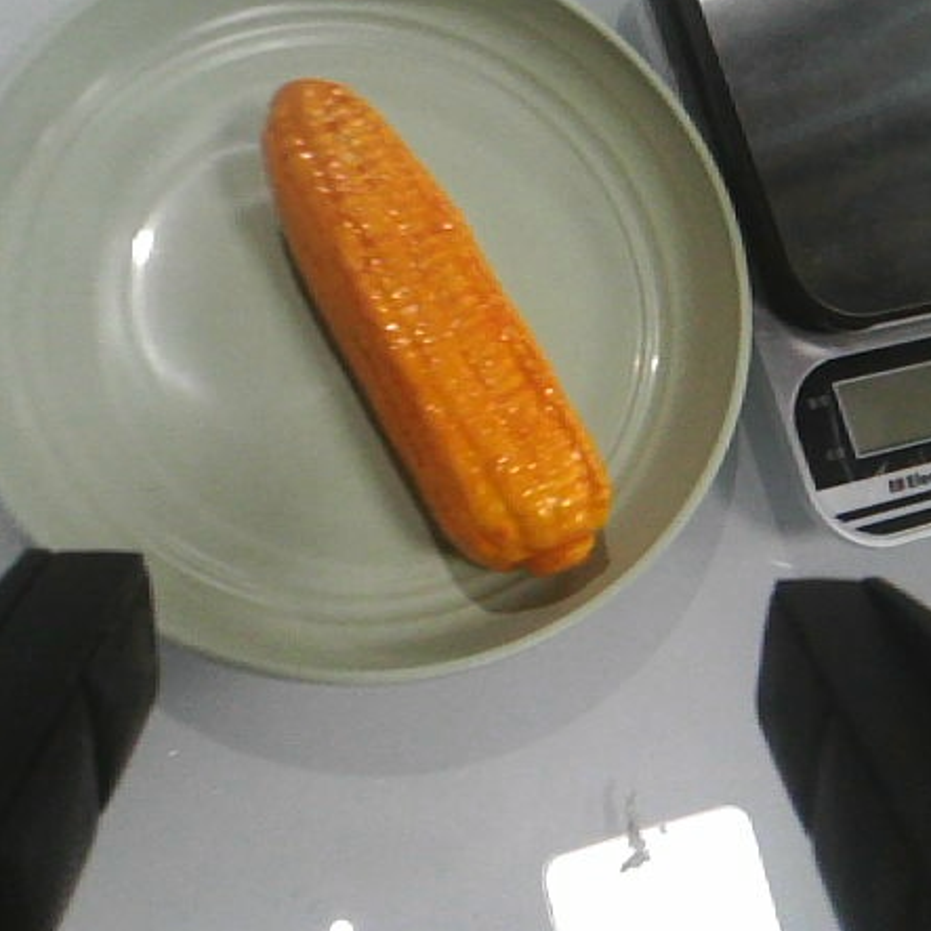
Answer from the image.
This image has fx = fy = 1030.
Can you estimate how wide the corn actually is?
Roughly 0.042 m
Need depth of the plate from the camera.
Roughly 0.253 m
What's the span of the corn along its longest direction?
Roughly 0.136 m
